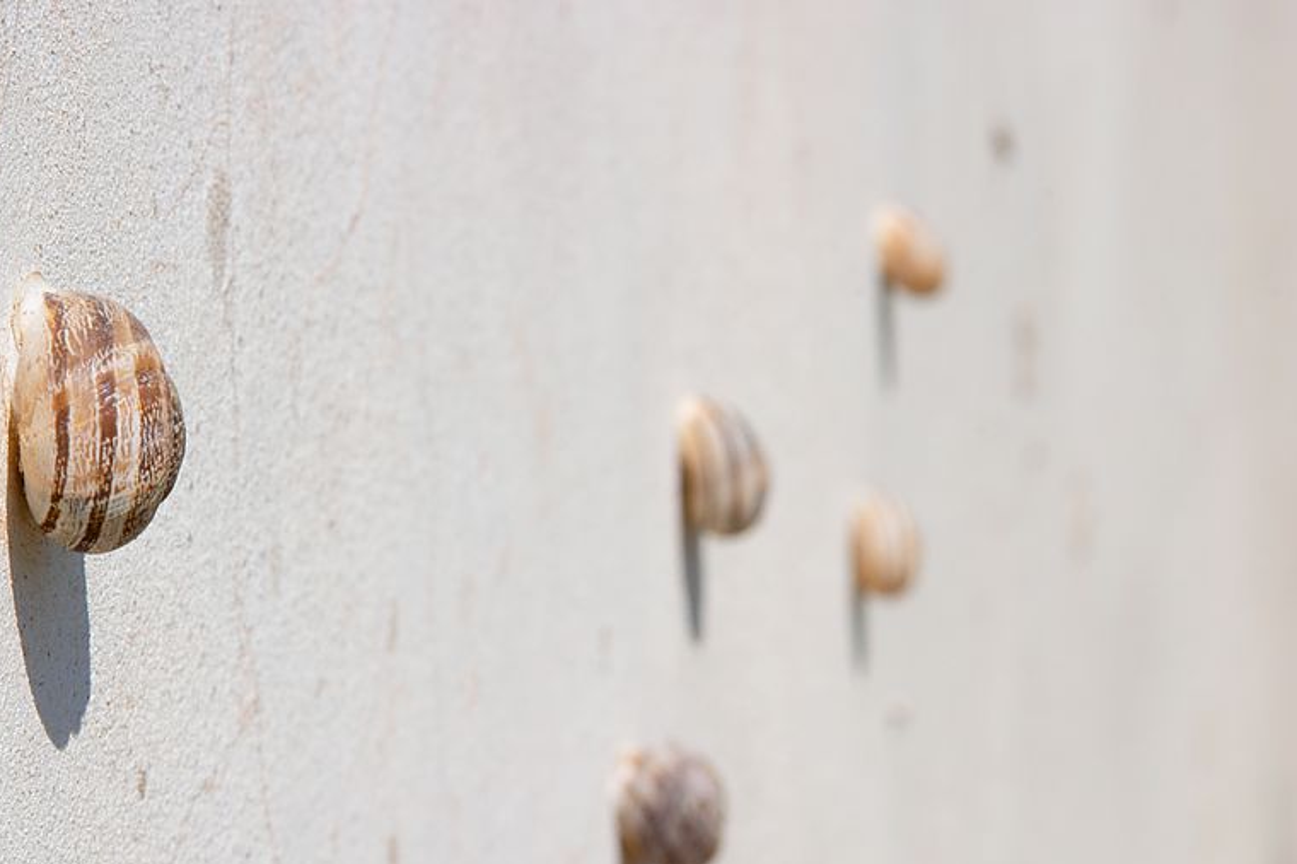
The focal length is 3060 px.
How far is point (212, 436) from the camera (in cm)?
34.5
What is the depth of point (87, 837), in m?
0.323
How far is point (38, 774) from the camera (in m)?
0.312
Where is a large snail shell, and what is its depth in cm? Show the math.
Pixel: (91, 419)
Endpoints: (70, 292), (111, 548)
Apparent size = √((111 − 70)² + (548 − 292)²) = 259 px
True size ≈ 2.5 cm
Depth = focal length × true size ÷ apparent size = 3060 × 2.5 ÷ 259 = 29.5 cm
